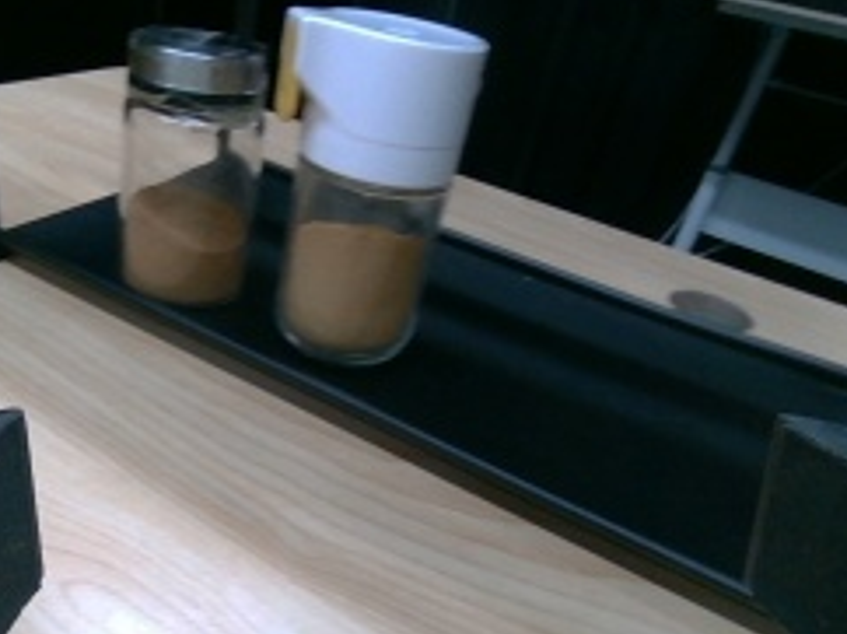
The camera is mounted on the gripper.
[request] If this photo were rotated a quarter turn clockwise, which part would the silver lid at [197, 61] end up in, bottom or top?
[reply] Top.
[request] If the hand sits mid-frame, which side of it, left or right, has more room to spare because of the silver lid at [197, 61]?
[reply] Right.
